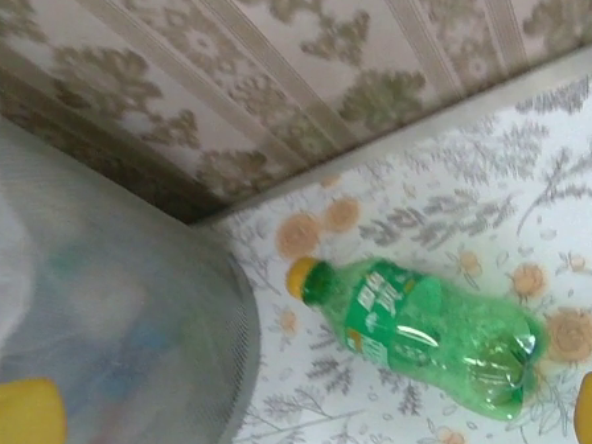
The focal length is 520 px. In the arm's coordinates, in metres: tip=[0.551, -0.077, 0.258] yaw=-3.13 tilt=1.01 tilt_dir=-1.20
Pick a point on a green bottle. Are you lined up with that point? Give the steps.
Green bottle: at (461, 342)
Where the gripper would land if it went straight down: (533, 441)
Error right in the image ≈ -0.018 m
Error up in the image ≈ 0.045 m
Image right, in the arm's axes = (cos(yaw), sin(yaw)) = (cos(-3.13), sin(-3.13)) = (-1.000, -0.012)
Image up, in the arm's axes = (-sin(yaw), cos(yaw)) = (0.012, -1.000)
Move = error right × image right + error up × image up = -0.018 × (-1.000, -0.012) + 0.045 × (0.012, -1.000) = (0.019, -0.045) m
New position = tip + move = (0.551, -0.077) + (0.019, -0.045) = (0.570, -0.122) m
Length of the move = √(0.019² + (-0.045)²) = 0.049 m
Lined up (within 0.02 m)? 0.049 ≥ 0.02, so no
